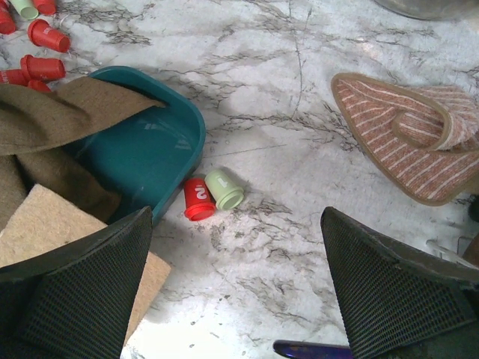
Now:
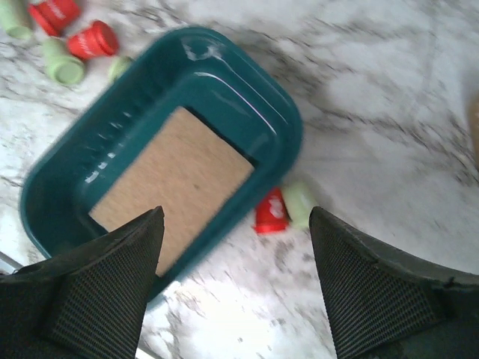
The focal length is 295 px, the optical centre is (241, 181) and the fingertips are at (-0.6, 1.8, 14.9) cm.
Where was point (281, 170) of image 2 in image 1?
[196, 164]
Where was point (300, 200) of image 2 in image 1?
[223, 187]
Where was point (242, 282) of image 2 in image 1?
[186, 268]
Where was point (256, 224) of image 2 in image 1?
[187, 210]
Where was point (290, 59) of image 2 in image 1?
[197, 85]
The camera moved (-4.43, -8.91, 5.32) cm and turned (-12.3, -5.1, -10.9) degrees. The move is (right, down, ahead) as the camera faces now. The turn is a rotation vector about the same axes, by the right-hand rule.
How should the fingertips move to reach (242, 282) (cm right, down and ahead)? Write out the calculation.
In image 1: (186, 268)
Lens distortion: small
Corrected for the turn = (186, 268) rotated by (12.3, 5.1, 10.9) degrees = (205, 193)
Parallax in y = 193 - 282 = -89 px
Pixels from centre = 193 - 181 = 12 px
Depth = (focal length × move down - pixels from centre × move ahead) / parallax = (295 × (-8.91) - 12 × 5.32) / (-89) = (-2628.45 - 63.84) / (-89) = -2692.29 / (-89) = 30.3 cm
Right of the camera = (x - centre x) × depth / focal length = (242 - 241) × 30.3 / 295 = 0.1 cm
Down from the camera = (y - centre y) × depth / focal length = (282 - 181) × 30.3 / 295 = 10.4 cm
Offset = (right, down, depth) - fingertips = (0.1, 10.4, 30.3) - (-0.6, 1.8, 14.9) = (0.7, 8.6, 15.4) cm
If I closed now, would that point be between the fingertips? no
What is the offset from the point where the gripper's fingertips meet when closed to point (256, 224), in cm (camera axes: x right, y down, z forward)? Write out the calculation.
In image 1: (187, 210)
Lens distortion: small
Corrected for the turn = (187, 210) rotated by (12.3, 5.1, 10.9) degrees = (215, 139)
Parallax in y = 139 - 224 = -85 px
Pixels from centre = 139 - 181 = -42 px
Depth = (focal length × move down - pixels from centre × move ahead) / parallax = (295 × (-8.91) - (-42) × 5.32) / (-85) = (-2628.45 - (-223.44)) / (-85) = -2405.01 / (-85) = 28.3 cm
Right of the camera = (x - centre x) × depth / focal length = (256 - 241) × 28.3 / 295 = 1.4 cm
Down from the camera = (y - centre y) × depth / focal length = (224 - 181) × 28.3 / 295 = 4.1 cm
Offset = (right, down, depth) - fingertips = (1.4, 4.1, 28.3) - (-0.6, 1.8, 14.9) = (2.0, 2.3, 13.4) cm
If I closed now, would that point be between the fingertips? no
